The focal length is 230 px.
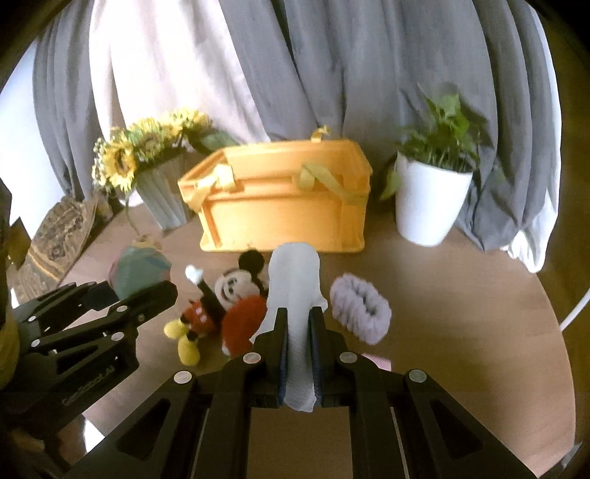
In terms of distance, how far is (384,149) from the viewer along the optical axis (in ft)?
1.330

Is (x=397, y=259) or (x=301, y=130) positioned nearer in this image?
(x=397, y=259)

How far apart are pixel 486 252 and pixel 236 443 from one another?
1.646 ft

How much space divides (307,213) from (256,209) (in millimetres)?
76

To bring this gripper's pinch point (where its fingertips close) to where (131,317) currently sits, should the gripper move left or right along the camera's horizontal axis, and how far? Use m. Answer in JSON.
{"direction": "left", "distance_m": 0.089}

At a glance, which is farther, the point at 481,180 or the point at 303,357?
the point at 481,180

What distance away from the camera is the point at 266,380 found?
0.068 m

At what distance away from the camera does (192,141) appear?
0.420 meters

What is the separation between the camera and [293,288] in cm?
12.7

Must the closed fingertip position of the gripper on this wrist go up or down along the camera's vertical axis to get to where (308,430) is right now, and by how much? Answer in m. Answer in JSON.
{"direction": "down", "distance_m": 0.141}

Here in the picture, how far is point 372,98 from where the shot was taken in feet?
1.064

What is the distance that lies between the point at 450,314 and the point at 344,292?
0.170 m

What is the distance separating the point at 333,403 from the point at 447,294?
1.014 feet

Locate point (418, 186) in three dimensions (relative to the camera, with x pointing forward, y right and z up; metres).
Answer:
(0.301, 0.182, 0.101)

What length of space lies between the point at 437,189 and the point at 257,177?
263 mm

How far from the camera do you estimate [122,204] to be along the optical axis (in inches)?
24.06

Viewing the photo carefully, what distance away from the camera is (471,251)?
34.8 centimetres

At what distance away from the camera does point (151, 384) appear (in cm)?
20.6

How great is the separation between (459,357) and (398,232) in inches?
10.21

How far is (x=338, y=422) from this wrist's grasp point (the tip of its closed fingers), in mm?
148

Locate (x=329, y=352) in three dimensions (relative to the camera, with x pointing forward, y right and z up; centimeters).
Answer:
(7.7, 1.1, -3.7)

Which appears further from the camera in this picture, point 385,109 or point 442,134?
point 385,109

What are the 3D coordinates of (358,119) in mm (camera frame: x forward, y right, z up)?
(371, 114, 255)

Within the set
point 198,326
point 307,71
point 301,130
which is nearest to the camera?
point 198,326

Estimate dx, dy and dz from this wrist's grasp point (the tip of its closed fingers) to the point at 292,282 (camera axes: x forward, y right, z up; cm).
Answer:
(0.0, -0.4, 2.0)

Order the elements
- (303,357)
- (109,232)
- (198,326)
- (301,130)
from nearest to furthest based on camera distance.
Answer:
(303,357) < (198,326) < (301,130) < (109,232)

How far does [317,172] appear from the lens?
265 millimetres
